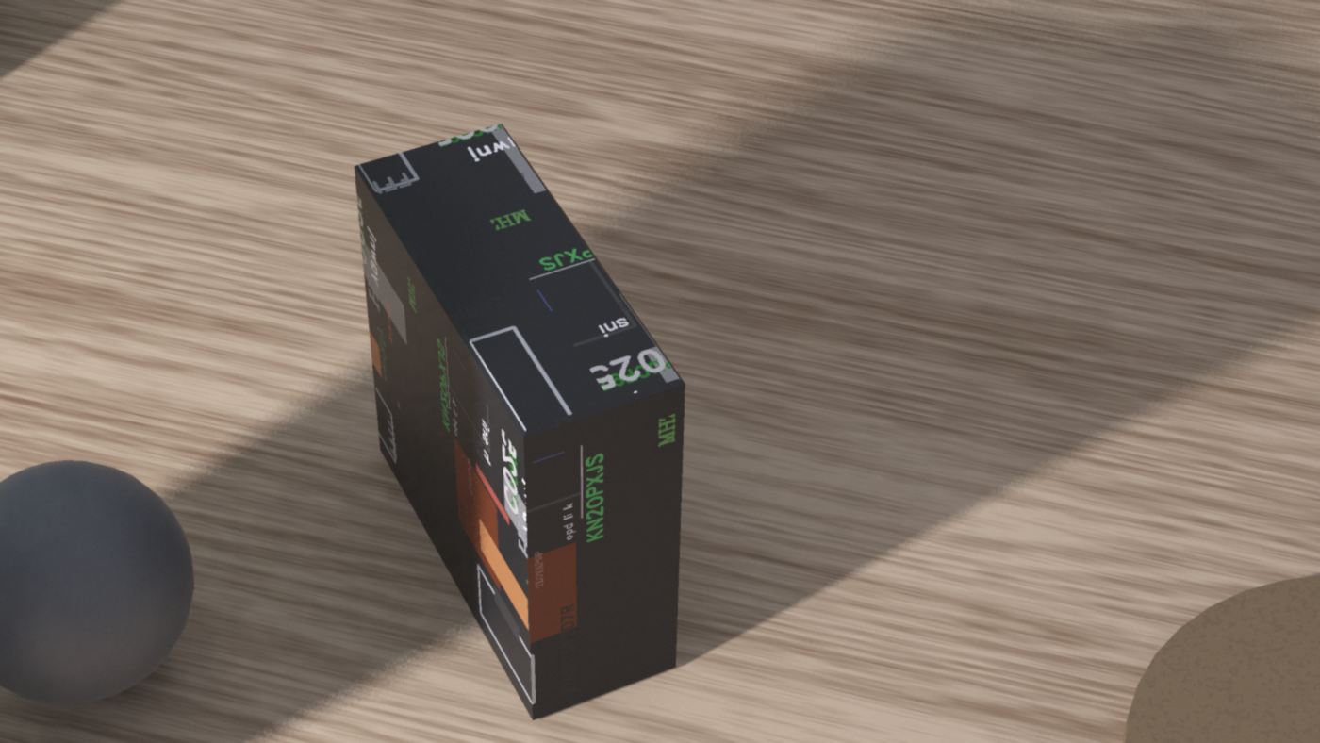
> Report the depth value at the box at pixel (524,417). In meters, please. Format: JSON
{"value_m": 0.385}
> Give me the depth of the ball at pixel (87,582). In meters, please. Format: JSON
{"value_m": 0.408}
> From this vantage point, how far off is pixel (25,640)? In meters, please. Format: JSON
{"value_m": 0.408}
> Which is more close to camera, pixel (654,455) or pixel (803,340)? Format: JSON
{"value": "pixel (654,455)"}
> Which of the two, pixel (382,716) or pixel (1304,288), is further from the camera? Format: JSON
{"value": "pixel (1304,288)"}
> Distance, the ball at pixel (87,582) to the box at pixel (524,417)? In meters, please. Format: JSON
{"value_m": 0.083}
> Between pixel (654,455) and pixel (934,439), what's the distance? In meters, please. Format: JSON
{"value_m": 0.102}
